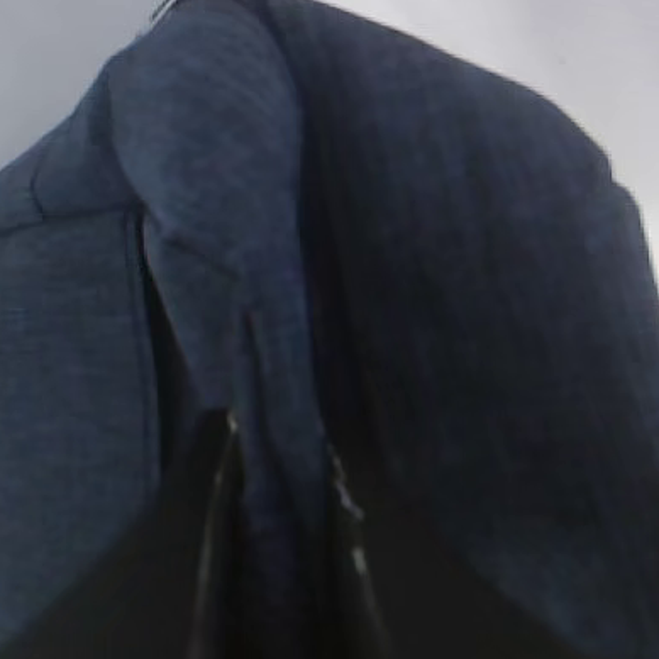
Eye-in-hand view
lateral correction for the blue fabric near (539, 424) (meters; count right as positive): 0.03
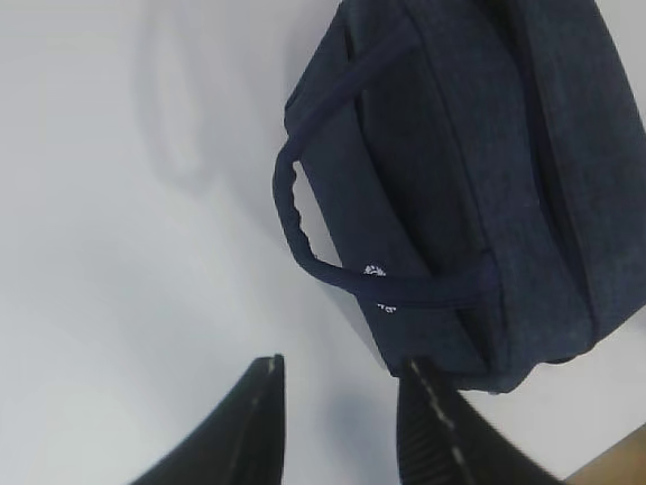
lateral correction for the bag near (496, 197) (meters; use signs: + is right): 0.06
